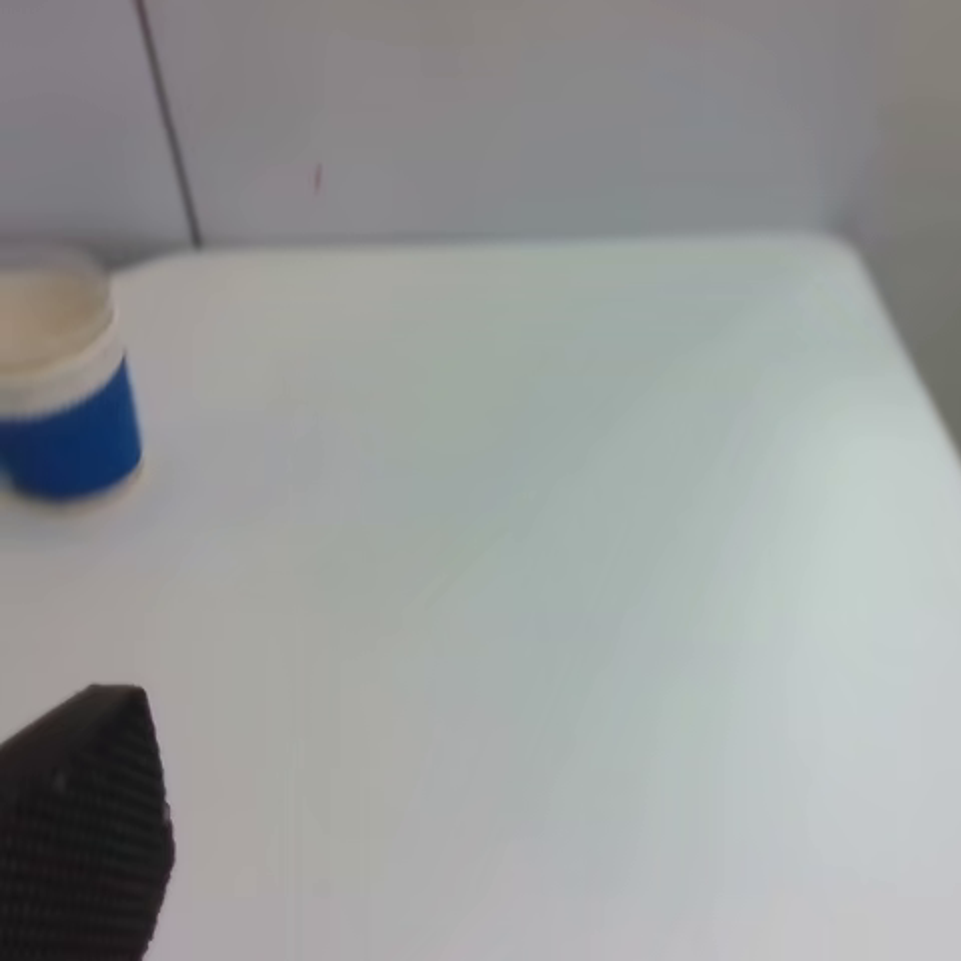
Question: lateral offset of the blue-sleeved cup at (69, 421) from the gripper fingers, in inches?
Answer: From here, 9.1in left.

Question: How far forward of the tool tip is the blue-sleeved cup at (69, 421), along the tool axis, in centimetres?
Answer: Something like 36.6cm.

